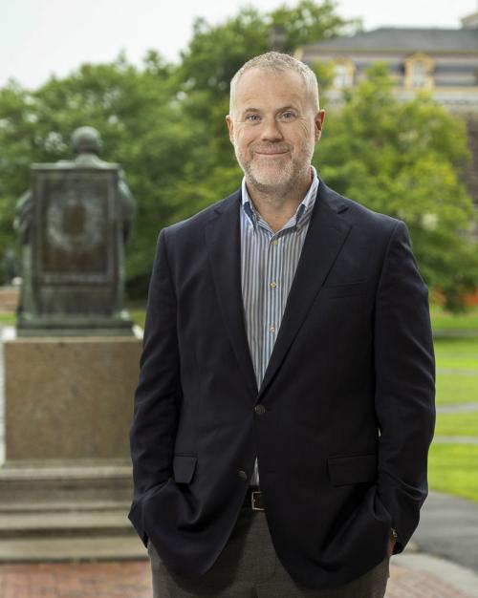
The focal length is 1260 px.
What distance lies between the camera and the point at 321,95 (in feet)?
172

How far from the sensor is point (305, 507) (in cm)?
306

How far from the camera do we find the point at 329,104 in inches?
2245

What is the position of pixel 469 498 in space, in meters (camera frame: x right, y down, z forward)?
(1.86, 1.61, 10.16)

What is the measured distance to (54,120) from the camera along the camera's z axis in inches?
1934

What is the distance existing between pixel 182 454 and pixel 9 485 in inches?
211

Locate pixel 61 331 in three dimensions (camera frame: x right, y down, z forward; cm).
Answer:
(-123, 23, 876)

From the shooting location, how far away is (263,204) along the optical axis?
3.26 meters

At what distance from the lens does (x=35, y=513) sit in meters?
8.23

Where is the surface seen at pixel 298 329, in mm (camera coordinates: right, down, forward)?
(147, 74, 3090)

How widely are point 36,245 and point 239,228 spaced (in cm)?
602

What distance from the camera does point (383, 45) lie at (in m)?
70.6

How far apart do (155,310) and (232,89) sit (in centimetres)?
61

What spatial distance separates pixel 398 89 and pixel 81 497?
2399 inches

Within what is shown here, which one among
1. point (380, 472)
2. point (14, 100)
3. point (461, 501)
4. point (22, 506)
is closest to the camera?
point (380, 472)

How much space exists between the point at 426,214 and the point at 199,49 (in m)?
26.0

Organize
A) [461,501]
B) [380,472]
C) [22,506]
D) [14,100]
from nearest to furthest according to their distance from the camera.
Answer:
1. [380,472]
2. [22,506]
3. [461,501]
4. [14,100]

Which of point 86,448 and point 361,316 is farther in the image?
point 86,448

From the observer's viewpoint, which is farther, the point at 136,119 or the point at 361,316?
the point at 136,119

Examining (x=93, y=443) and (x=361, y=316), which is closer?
(x=361, y=316)

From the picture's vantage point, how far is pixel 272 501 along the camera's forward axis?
3.06m

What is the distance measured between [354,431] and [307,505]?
8.5 inches

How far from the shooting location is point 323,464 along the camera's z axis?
121 inches
